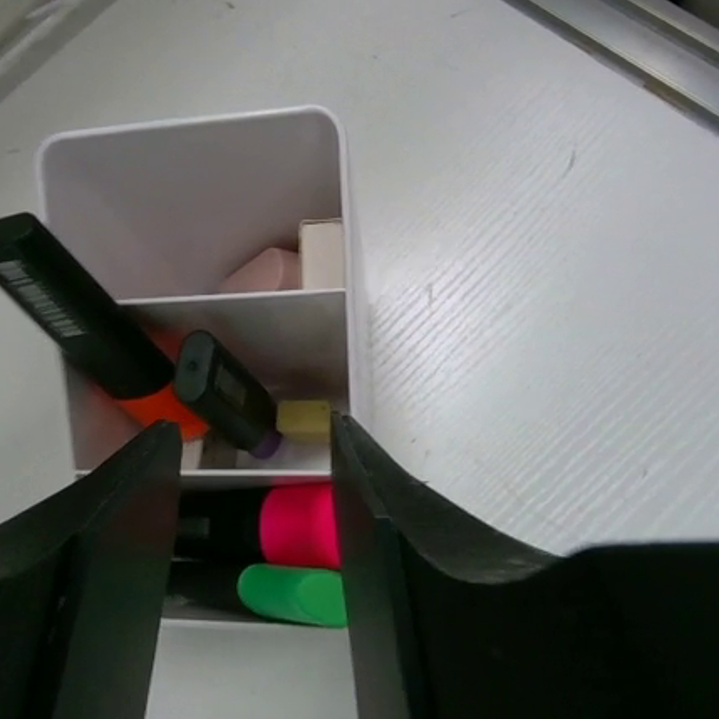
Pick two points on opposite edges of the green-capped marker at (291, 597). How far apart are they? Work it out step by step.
Physical size ≈ 1.6 cm
Edge pixels: (290, 620), (294, 566)
Size in pixels = √((294 - 290)² + (620 - 566)²) = 54 px
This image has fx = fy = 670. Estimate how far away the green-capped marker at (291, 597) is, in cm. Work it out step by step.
Distance from the camera = focal length · physical size / size in pixels = 670 · 1.6 / 54 = 19.9 cm
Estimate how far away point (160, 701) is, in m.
0.28
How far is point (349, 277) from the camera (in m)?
0.19
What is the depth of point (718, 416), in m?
0.27
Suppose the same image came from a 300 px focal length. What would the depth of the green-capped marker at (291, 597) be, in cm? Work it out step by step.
Distance from the camera = focal length · physical size / size in pixels = 300 · 1.6 / 54 = 8.9 cm
